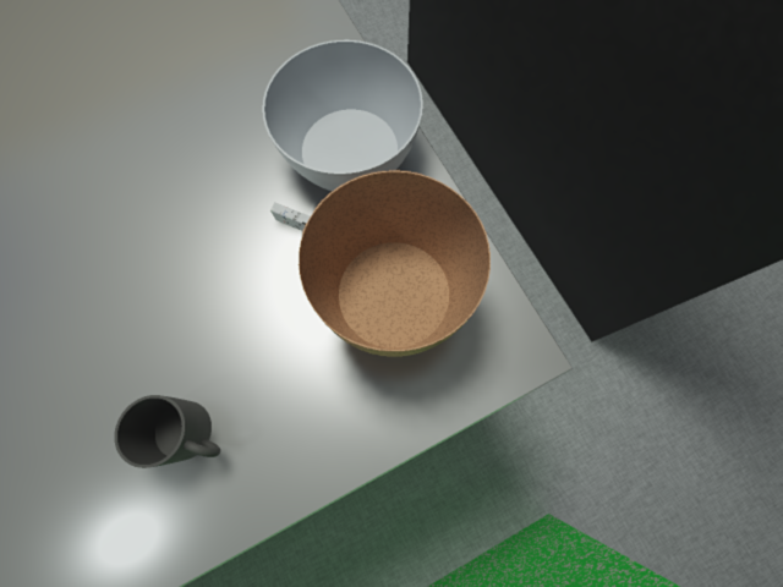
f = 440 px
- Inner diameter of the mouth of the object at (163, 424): 7 centimetres
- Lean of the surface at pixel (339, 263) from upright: 19°
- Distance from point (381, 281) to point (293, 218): 15 centimetres
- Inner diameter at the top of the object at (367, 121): 20 centimetres
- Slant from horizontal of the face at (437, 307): 0°
